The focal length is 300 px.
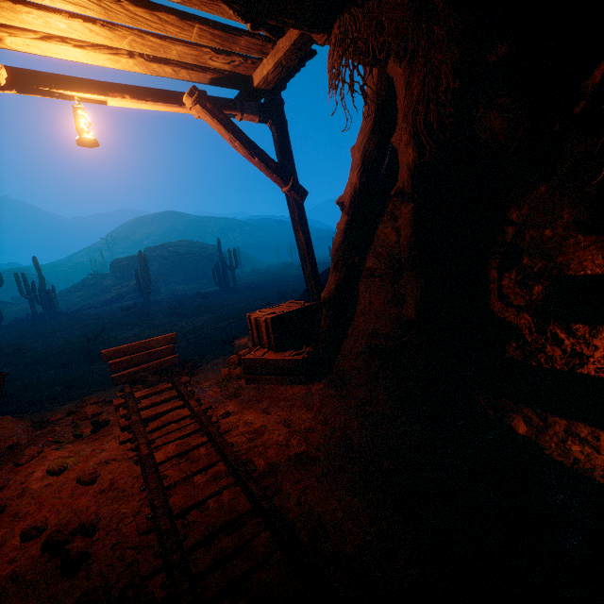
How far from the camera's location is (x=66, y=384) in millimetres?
7371

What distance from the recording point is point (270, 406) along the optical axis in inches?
166

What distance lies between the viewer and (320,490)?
8.90 feet

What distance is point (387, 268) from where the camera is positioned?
12.6 feet

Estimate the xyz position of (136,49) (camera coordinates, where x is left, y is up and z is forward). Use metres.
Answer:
(1.85, 2.82, 3.37)

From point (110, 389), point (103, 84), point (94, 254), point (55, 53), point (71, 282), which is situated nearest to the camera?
point (55, 53)

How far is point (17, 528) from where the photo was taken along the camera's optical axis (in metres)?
2.55

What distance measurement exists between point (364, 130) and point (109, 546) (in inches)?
182

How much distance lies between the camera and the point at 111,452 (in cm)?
361

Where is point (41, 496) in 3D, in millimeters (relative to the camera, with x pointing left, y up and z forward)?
(2504, -1877, 2908)

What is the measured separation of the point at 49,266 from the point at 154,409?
249ft

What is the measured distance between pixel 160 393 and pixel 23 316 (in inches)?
972

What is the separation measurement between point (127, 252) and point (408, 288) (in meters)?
87.4

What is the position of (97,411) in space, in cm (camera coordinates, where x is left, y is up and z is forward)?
(325, -175, 480)

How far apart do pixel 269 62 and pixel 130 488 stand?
505 cm

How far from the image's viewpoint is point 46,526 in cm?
254

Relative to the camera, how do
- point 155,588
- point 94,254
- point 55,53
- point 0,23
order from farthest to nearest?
1. point 94,254
2. point 55,53
3. point 0,23
4. point 155,588

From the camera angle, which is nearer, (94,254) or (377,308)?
(377,308)

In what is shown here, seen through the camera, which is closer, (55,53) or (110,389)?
(55,53)

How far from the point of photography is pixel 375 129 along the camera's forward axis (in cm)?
340

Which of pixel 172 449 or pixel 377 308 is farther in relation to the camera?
pixel 377 308

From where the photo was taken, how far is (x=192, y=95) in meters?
3.97

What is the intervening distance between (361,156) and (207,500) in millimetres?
3963
